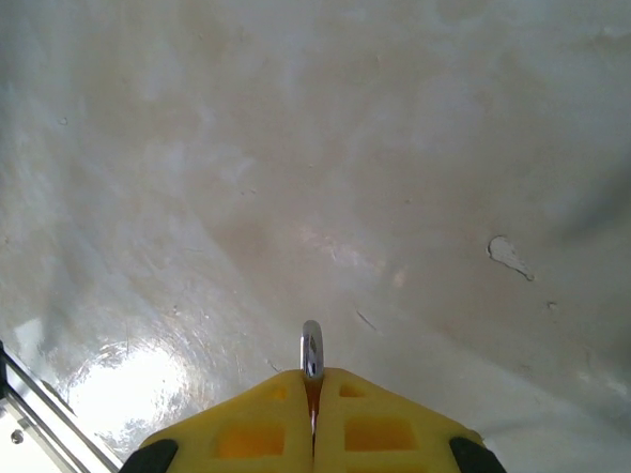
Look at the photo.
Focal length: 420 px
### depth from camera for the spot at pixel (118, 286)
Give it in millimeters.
About 185 millimeters

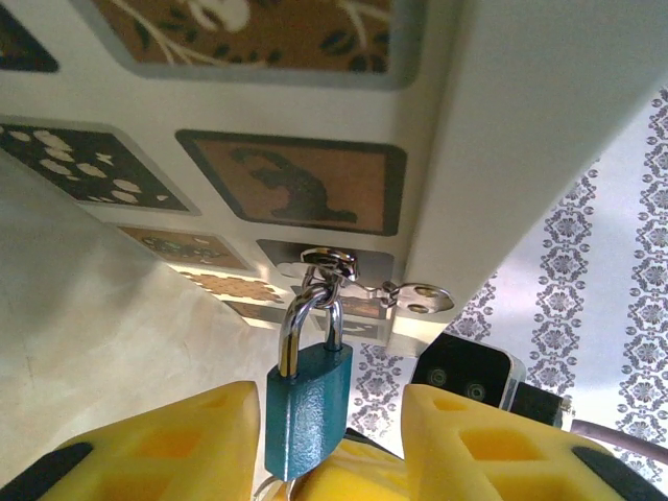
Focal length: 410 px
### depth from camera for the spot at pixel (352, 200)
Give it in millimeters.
About 60 millimeters

